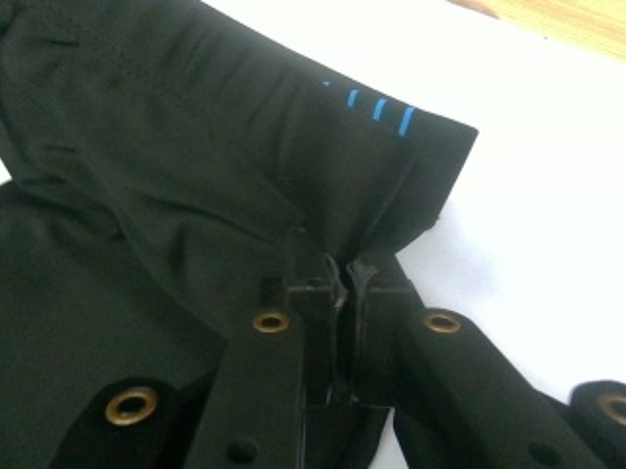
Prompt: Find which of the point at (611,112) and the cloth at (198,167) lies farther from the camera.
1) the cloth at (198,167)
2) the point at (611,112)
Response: 2) the point at (611,112)

